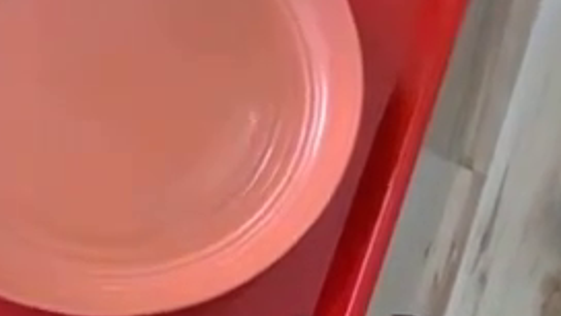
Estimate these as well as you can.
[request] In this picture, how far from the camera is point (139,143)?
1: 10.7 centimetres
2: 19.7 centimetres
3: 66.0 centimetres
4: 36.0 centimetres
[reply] 4
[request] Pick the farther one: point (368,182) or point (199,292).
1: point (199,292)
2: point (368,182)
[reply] 2
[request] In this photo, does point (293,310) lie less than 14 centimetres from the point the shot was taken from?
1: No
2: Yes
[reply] 1
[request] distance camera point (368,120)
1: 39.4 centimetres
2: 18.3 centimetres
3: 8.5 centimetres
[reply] 1
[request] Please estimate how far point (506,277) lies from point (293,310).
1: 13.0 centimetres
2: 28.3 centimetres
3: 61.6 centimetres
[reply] 1
